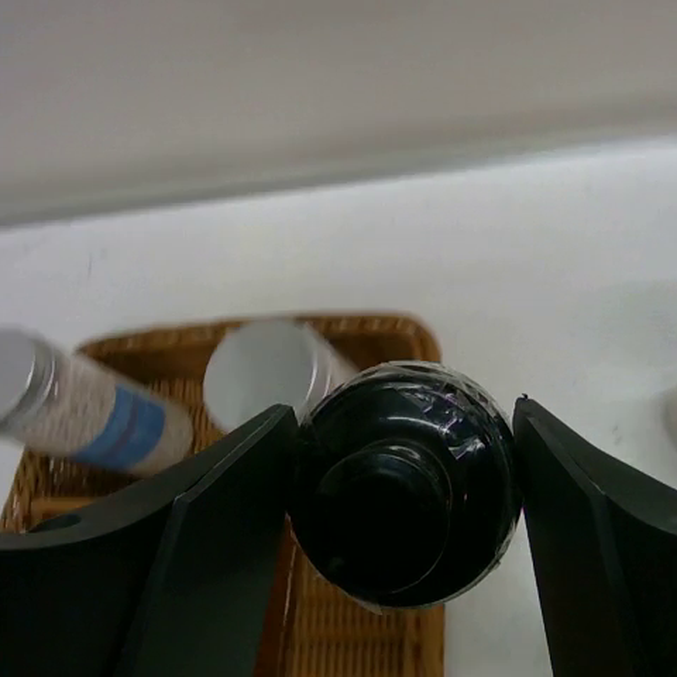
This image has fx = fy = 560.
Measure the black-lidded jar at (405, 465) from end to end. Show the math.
Physical size: about 5.7 cm
Edges: (405, 363), (405, 607)
Size in pixels = 607 - 363 = 244 px
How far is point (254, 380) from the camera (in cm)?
25.3
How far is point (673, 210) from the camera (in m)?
0.433
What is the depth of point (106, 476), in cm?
41.4
